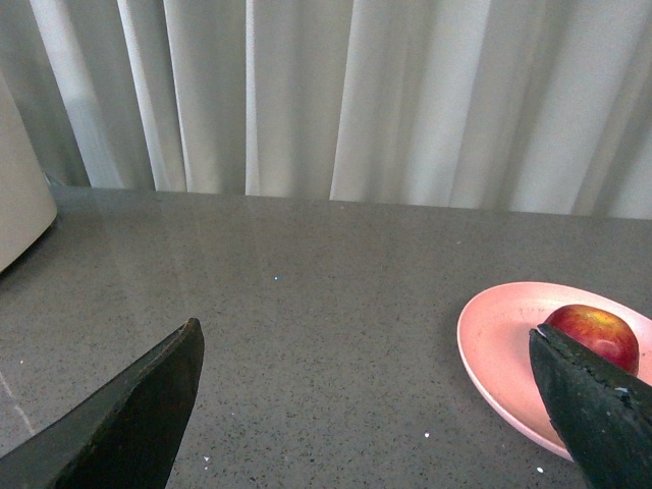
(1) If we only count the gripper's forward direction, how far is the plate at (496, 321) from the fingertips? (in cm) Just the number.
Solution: 27.5
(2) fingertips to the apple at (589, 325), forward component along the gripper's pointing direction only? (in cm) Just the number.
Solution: 19.7
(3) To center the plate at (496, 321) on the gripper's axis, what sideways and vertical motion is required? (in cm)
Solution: right: 18.3 and down: 22.7
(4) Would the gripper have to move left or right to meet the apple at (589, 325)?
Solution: right
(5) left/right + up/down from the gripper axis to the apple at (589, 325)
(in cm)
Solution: right: 22.4 and down: 16.6
